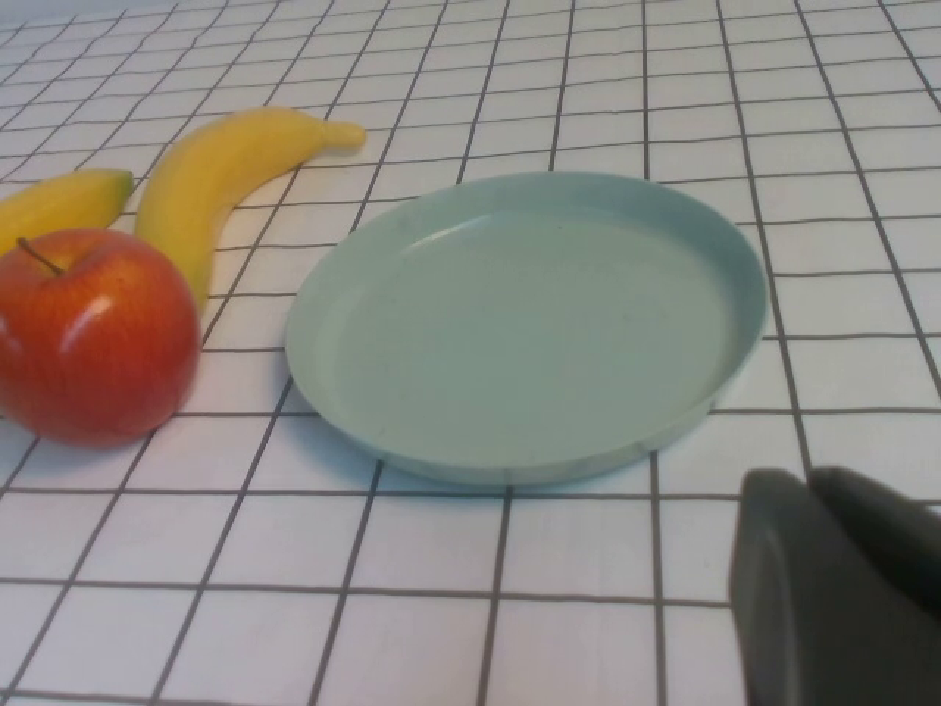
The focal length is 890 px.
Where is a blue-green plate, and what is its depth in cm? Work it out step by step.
Pixel: (530, 322)
Edges: (285, 349), (766, 311)
Span in pixels = √((766 - 285)² + (349 - 311)²) = 482 px
Physical span ≈ 18.6 cm
Distance = focal length × physical span / span in pixels = 890 × 18.6 / 482 = 34.3 cm
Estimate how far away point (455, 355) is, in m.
0.362
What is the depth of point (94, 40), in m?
0.743
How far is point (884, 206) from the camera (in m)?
0.404
